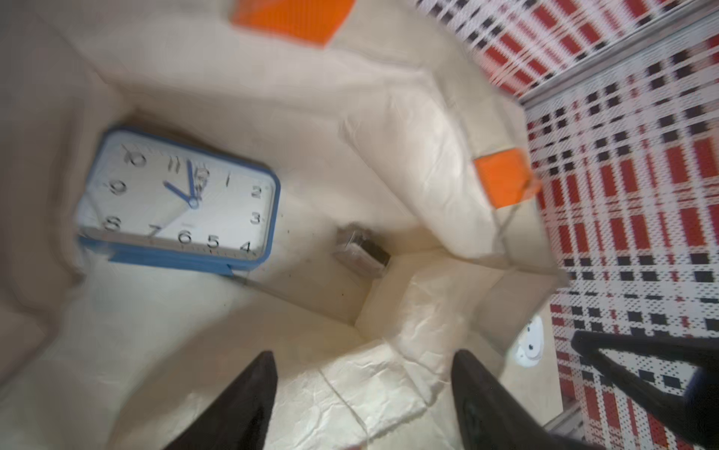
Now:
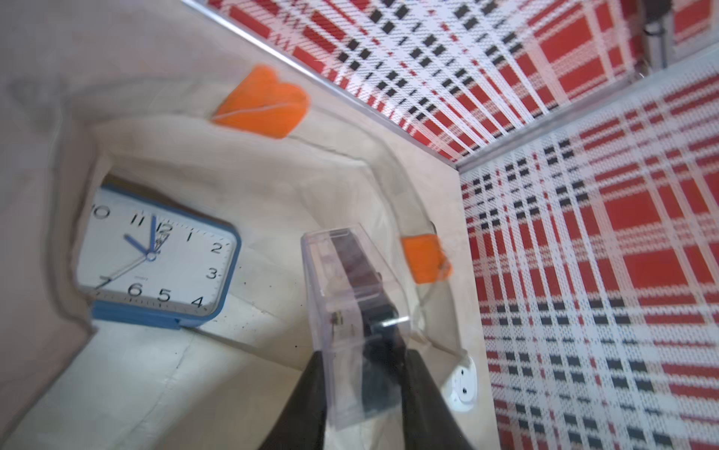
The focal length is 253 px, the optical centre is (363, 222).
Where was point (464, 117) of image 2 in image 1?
[539, 37]
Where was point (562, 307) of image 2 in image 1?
[650, 262]
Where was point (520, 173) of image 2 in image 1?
[608, 104]
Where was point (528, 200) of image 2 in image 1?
[616, 137]
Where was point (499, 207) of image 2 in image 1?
[575, 147]
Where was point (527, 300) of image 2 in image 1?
[604, 254]
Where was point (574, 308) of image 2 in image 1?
[667, 263]
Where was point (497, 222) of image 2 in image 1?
[570, 165]
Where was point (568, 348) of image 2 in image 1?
[652, 305]
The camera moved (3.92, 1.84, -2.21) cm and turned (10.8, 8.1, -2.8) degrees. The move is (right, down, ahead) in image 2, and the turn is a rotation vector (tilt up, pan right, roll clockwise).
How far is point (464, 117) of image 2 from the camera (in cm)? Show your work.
In image 1: (539, 37)
Lens distortion: small, but non-square pixels can throw off triangulation
Depth ≈ 67.3 cm
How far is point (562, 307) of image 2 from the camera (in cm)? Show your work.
In image 1: (650, 262)
Lens distortion: small
Corrected for the turn = (650, 262) rotated by (-10.8, -8.1, 2.8) degrees = (587, 316)
Parallax in x = 587 − 562 = 25 px
Pixels from centre = 587 − 363 = 224 px
Depth = (focal length × move right − pixels from centre × move ahead) ÷ parallax = (253 × 3.92 − 224 × (-2.21)) ÷ 25 = (991.76 − (-495.04)) ÷ 25 = 1486.8 ÷ 25 = 59.5 cm
